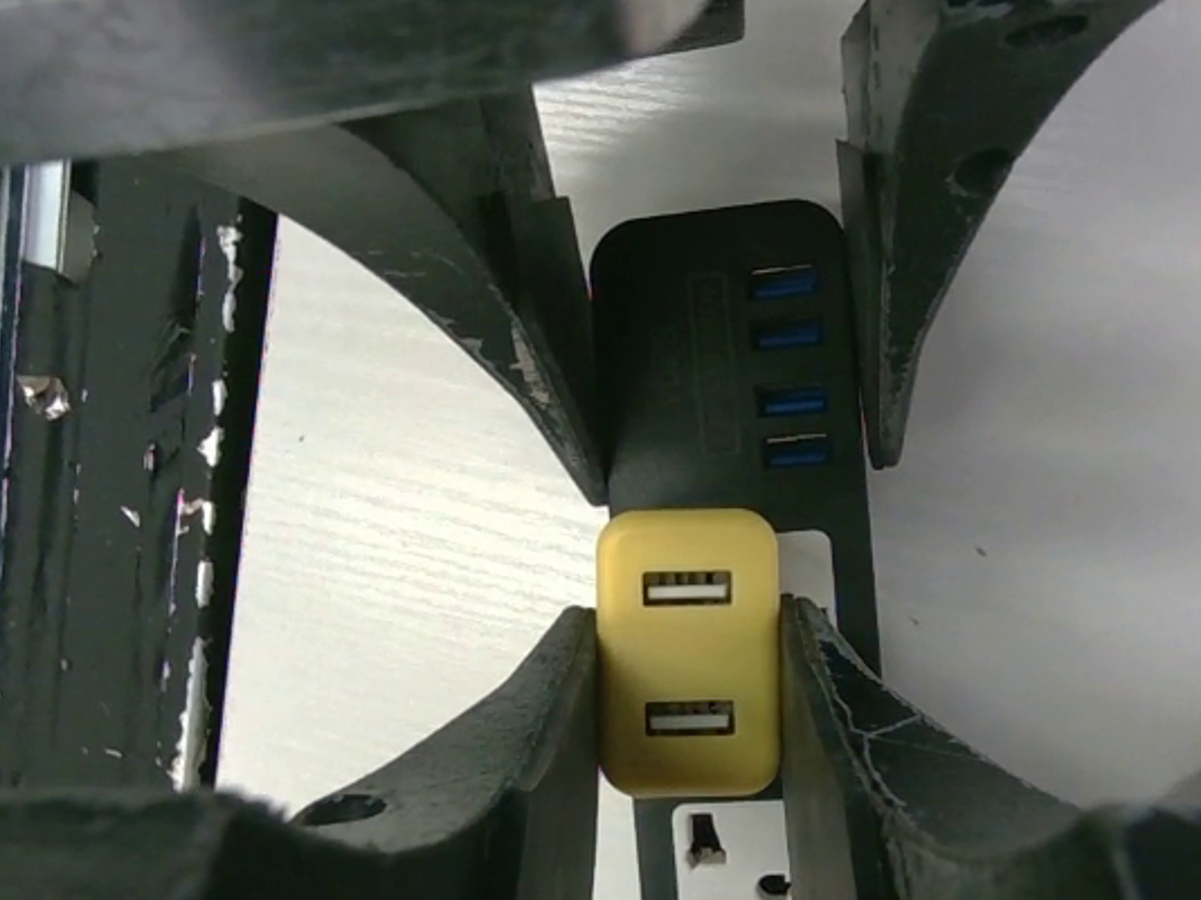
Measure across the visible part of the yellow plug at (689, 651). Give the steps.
True size ≈ 3.9 cm
Opposite edges: (689, 511), (689, 795)
Apparent size = 795 − 511 = 284 px
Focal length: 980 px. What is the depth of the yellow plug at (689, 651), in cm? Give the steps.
Distance from the camera = focal length × true size / apparent size = 980 × 3.9 / 284 = 13.5 cm
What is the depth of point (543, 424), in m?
0.170
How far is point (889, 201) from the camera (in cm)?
12.8
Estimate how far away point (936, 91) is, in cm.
10.5
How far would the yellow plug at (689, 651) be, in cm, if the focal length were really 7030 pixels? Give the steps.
Distance from the camera = focal length × true size / apparent size = 7030 × 3.9 / 284 = 96.5 cm
